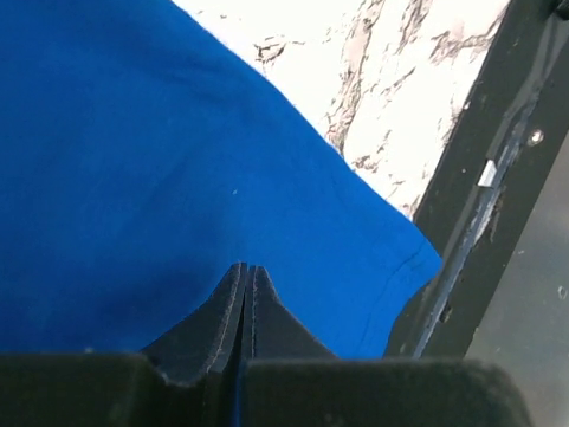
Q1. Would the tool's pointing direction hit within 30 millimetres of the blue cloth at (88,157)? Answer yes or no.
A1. No.

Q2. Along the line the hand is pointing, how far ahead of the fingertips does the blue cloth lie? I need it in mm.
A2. 17 millimetres.

